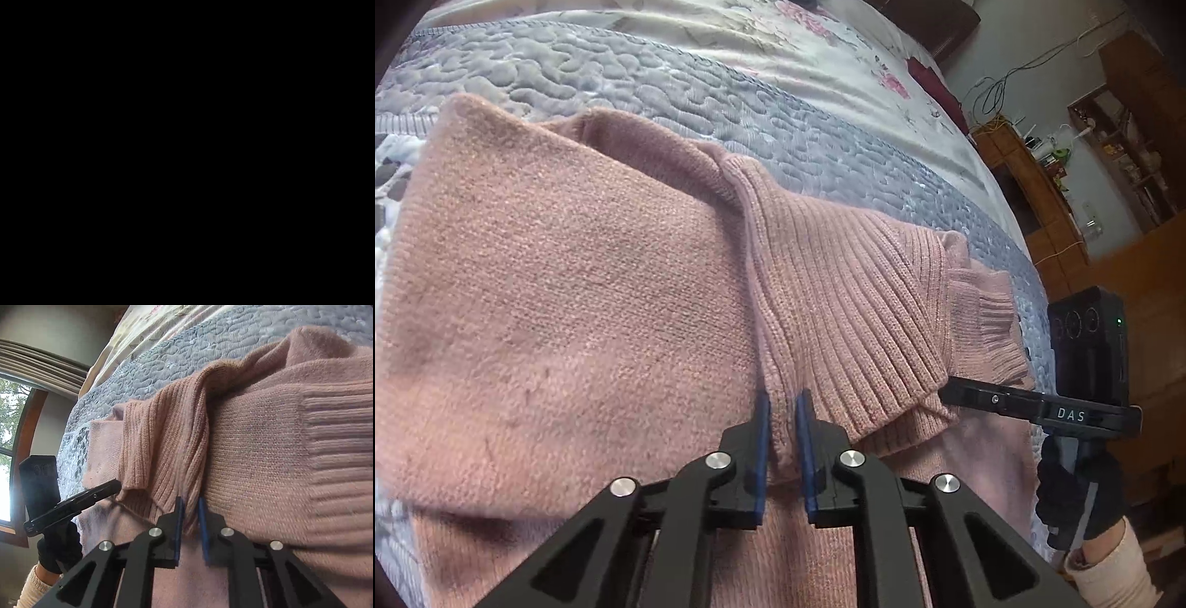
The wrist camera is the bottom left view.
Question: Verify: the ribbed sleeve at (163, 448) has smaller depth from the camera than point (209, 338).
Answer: Yes.

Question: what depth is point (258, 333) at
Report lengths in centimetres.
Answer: 13.5 centimetres.

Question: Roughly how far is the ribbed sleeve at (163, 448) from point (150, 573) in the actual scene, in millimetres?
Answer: 108 millimetres.

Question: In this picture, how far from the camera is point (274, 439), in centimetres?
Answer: 9.0 centimetres.

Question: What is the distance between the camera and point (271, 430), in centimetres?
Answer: 9.2 centimetres.

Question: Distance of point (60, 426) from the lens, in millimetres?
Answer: 1052 millimetres.

